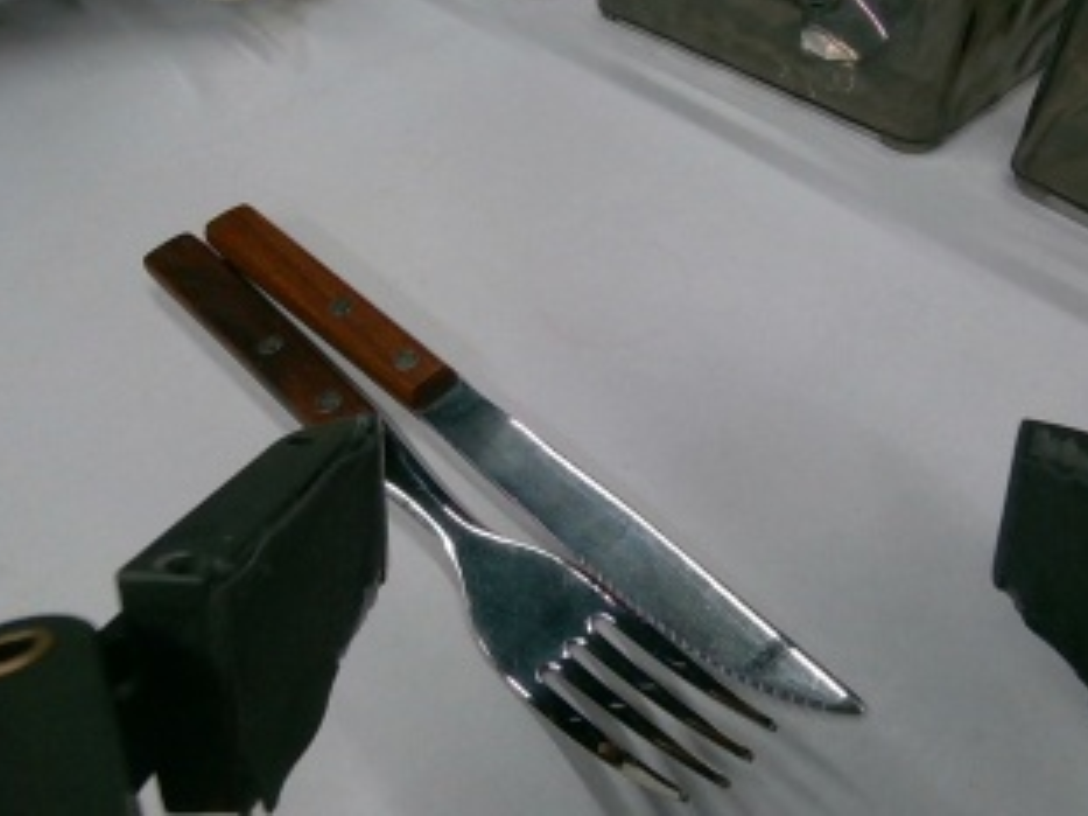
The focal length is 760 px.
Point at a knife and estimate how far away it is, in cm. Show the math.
Location: (617, 544)
Endpoints: (511, 498), (551, 449)
Size in the image = sqrt((551 - 511)^2 + (498 - 449)^2) = 63 px
Real size ≈ 1.3 cm
Distance from the camera = focal length * real size / size in the image = 760 * 1.3 / 63 = 15.7 cm
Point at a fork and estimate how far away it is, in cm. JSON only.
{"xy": [550, 625], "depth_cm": 14.0}
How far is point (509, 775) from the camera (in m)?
0.12
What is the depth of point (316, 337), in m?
0.19
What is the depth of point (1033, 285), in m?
0.18
